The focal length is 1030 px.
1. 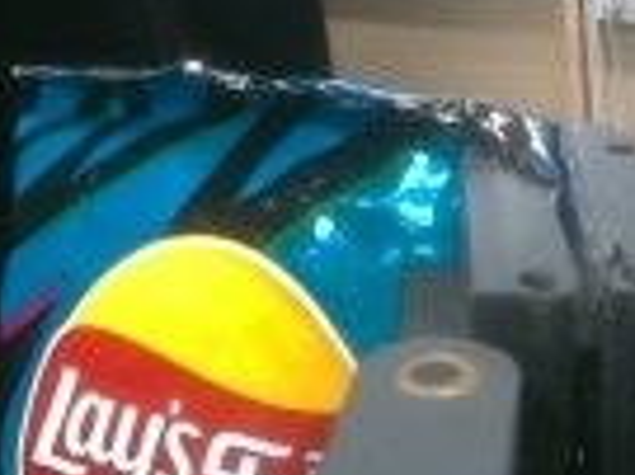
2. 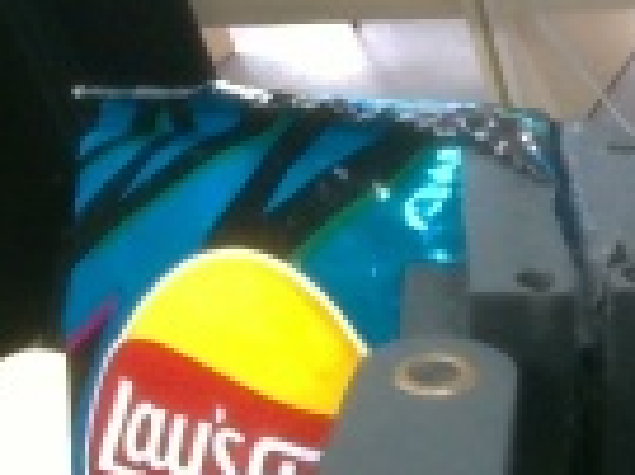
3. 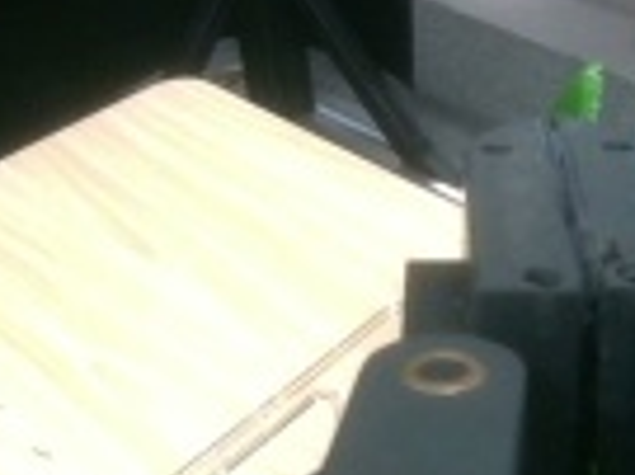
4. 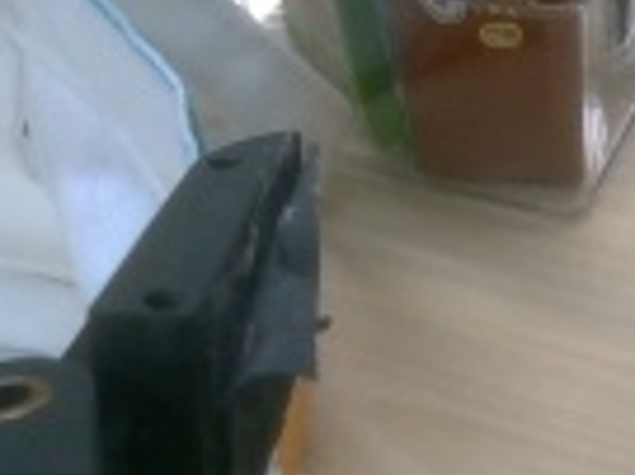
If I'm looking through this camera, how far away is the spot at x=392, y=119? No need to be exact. 318 mm
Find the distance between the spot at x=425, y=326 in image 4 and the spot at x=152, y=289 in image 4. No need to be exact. 221 mm
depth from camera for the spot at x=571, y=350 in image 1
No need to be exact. 81 mm
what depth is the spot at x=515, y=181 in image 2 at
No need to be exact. 103 mm
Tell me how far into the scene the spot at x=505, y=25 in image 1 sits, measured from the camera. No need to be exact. 1642 mm
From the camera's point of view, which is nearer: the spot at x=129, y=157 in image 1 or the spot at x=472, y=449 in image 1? the spot at x=472, y=449 in image 1
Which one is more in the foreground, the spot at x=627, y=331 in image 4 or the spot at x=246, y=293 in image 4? the spot at x=246, y=293 in image 4
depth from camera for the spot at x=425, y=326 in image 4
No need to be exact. 292 mm
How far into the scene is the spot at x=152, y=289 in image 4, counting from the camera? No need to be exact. 76 mm
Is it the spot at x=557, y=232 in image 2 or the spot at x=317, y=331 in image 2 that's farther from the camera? the spot at x=317, y=331 in image 2
